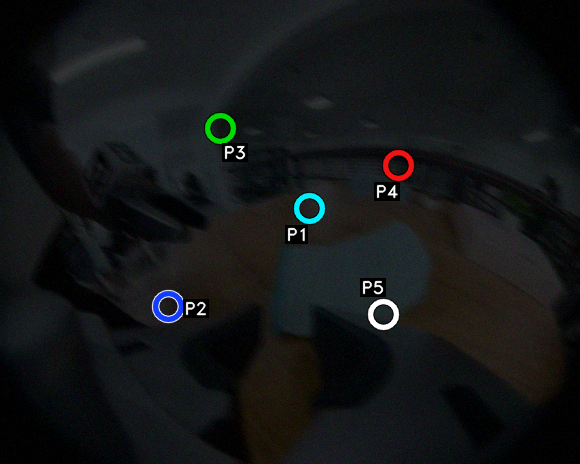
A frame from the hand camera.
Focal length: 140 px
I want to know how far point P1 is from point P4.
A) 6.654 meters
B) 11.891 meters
A
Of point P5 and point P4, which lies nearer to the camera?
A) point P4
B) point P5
B
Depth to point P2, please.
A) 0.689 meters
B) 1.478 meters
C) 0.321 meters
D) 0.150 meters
D
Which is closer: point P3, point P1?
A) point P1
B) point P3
A
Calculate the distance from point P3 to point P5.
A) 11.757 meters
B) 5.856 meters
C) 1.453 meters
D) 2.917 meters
B
